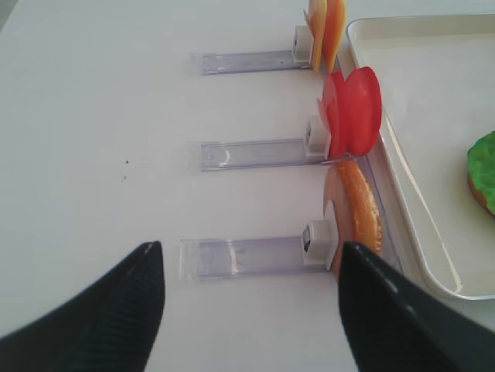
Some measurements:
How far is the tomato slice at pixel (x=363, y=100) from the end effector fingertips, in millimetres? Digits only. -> 246
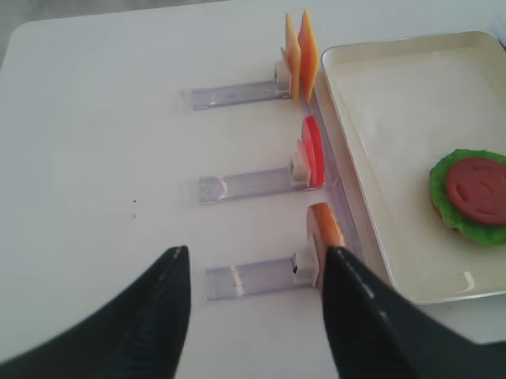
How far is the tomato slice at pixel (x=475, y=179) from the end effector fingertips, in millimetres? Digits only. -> 385
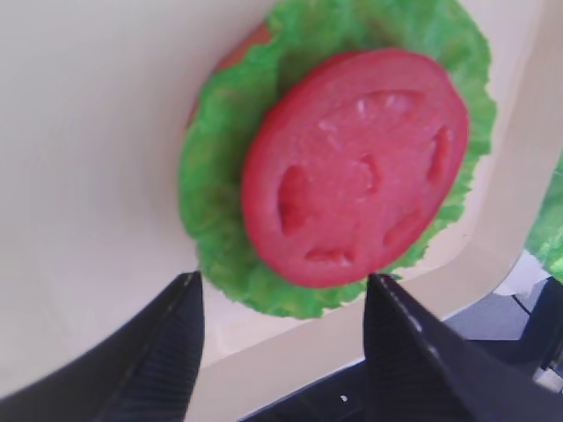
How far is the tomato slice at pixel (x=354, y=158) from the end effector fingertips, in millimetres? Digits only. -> 43
